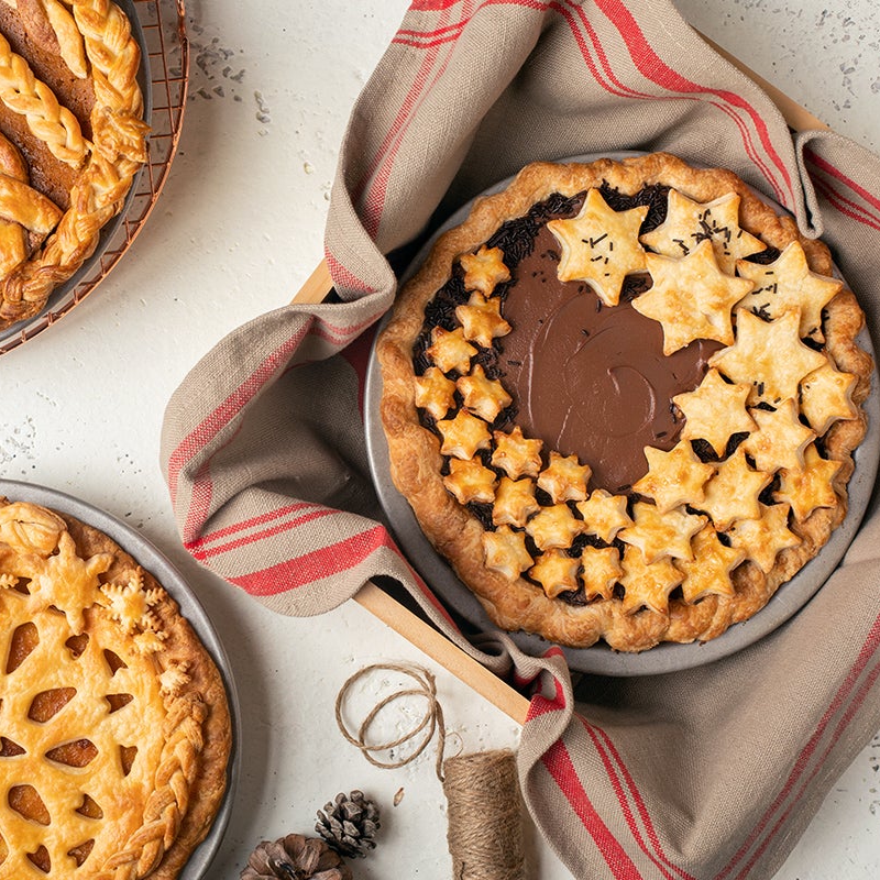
Find the true width of the star-shaped pastry cutout located at (x=691, y=298). [cm] Roughly is fine.
Answer:
around 6 centimeters
Find the true width of the metal pie pan located at (x=604, y=653). [cm] Roughly is fine.
Answer:
around 26 centimeters
Find the true width of the chocolate cream pie located at (x=624, y=400). [cm] Roughly is fine.
Answer:
around 24 centimeters
Find the true width of the golden brown crust located at (x=468, y=529). [cm] Roughly is fine.
Answer:
around 24 centimeters
Camera-to-star-shaped pastry cutout located at (x=691, y=298) range? [cm] Roughly is fine.
Answer:
around 70 centimeters
Give me the depth of the golden brown crust located at (x=468, y=529). [cm] Roughly is fine.
Answer:
around 71 centimeters
